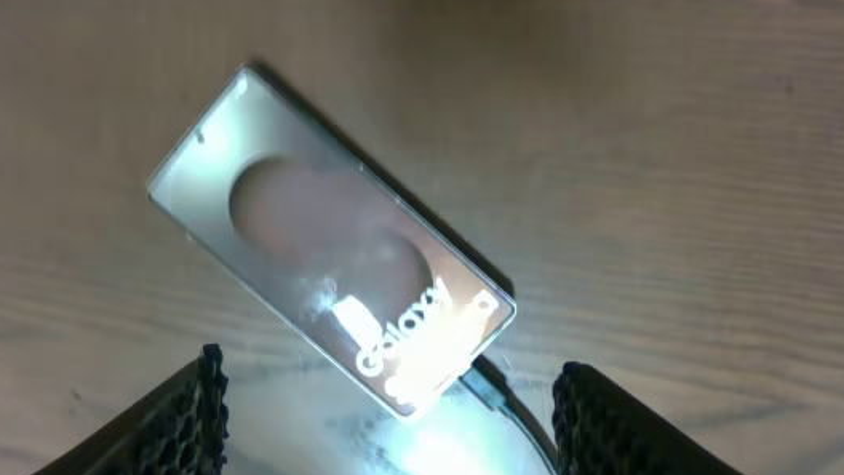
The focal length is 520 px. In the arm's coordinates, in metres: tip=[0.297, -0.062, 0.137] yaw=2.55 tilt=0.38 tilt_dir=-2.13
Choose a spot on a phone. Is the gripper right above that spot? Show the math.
Phone: at (366, 274)
Going straight down, the gripper lands at: (408, 260)
Offset right in the image ≈ -0.019 m
Offset up in the image ≈ -0.006 m
Image right, in the arm's axes = (cos(yaw), sin(yaw)) = (cos(2.55), sin(2.55)) = (-0.830, 0.558)
Image up, in the arm's axes = (-sin(yaw), cos(yaw)) = (-0.558, -0.830)
Move = offset right · image right + offset up · image up = -0.019 · (-0.830, 0.558) + (-0.006) · (-0.558, -0.830) = (0.019, -0.006) m
Target = tip + move = (0.297, -0.062) + (0.019, -0.006) = (0.316, -0.068) m
Distance to move = √(0.019² + (-0.006)²) = 0.01992 m
Lined up (within 0.02 m)? 0.01992 < 0.02, so yes
